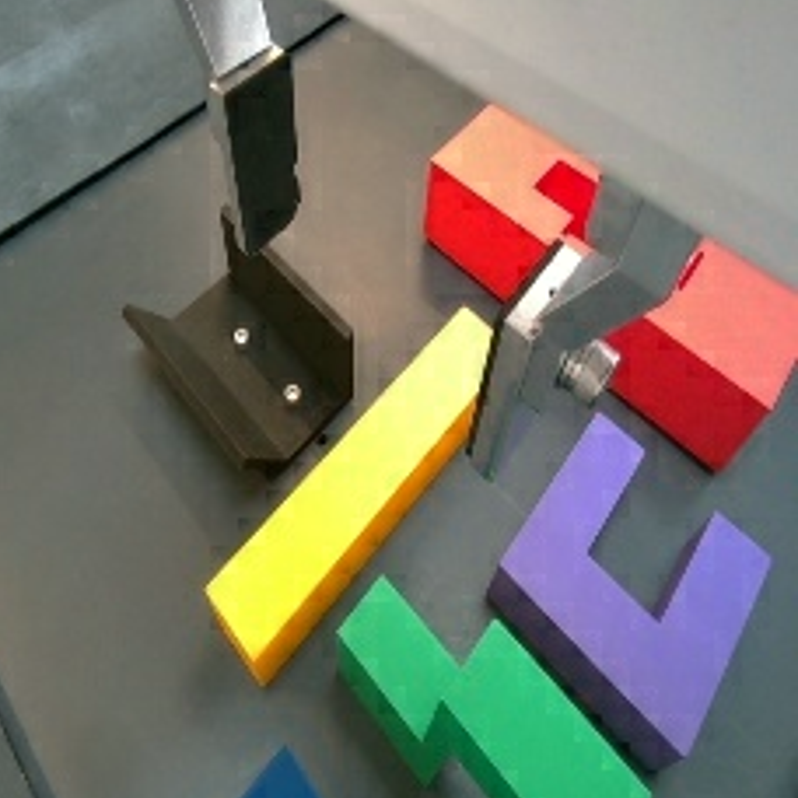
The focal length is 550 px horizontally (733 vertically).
Locate the yellow bar and estimate the distance from the camera (cm).
=> (351,498), 28.1 cm
